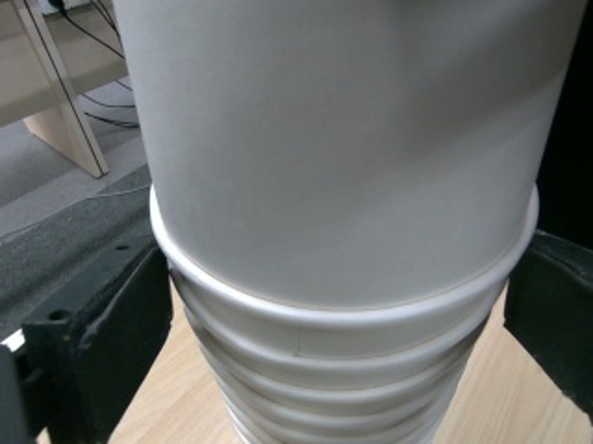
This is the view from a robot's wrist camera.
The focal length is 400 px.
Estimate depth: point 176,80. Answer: 5.3 centimetres
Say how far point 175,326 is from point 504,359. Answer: 30.2 centimetres
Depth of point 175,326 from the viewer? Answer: 38.8 centimetres
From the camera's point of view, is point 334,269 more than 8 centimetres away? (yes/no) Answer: No
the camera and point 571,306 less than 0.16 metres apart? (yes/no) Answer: Yes
